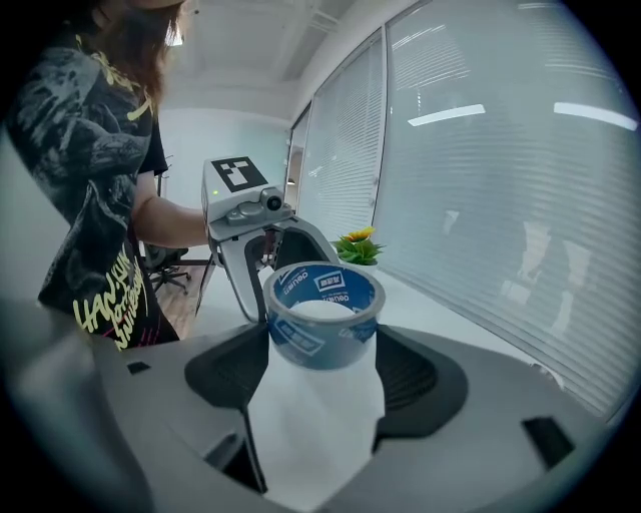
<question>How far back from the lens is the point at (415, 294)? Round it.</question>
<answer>around 44 cm</answer>
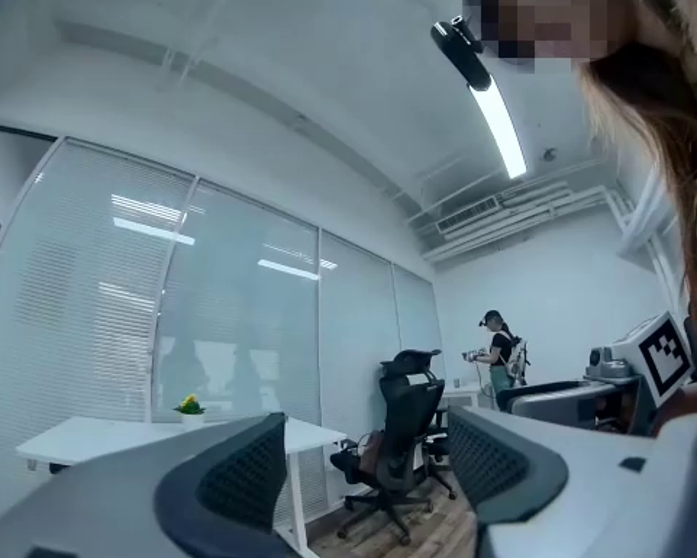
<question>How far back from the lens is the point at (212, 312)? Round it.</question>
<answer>around 121 cm</answer>
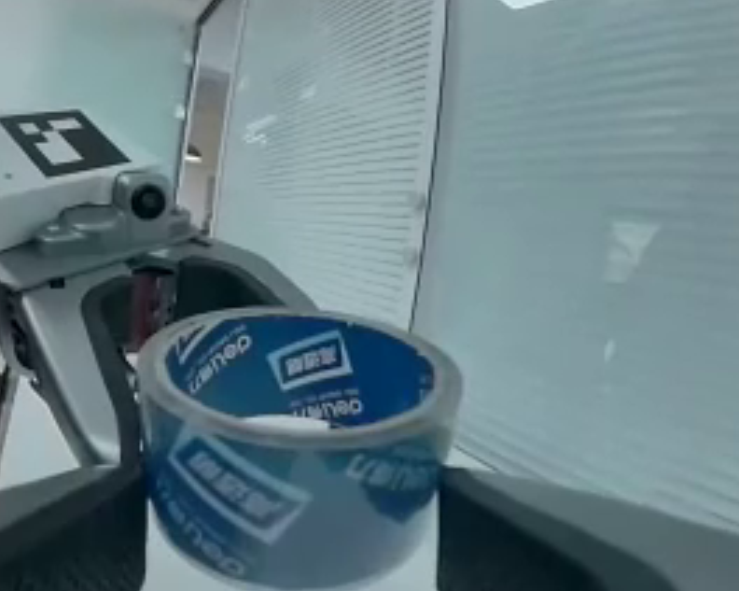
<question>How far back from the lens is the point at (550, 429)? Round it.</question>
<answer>around 57 cm</answer>
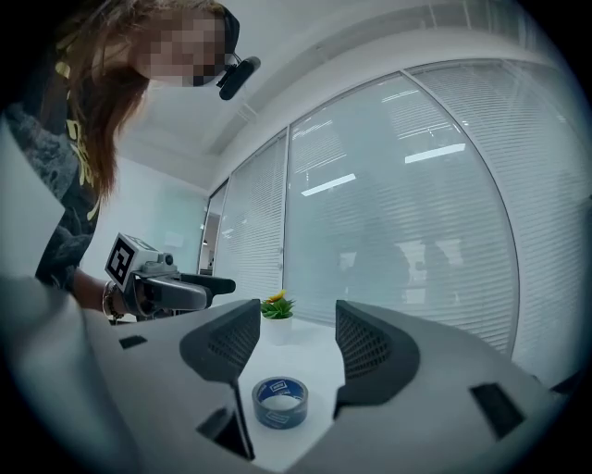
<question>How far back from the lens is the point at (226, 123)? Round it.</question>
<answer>around 193 cm</answer>
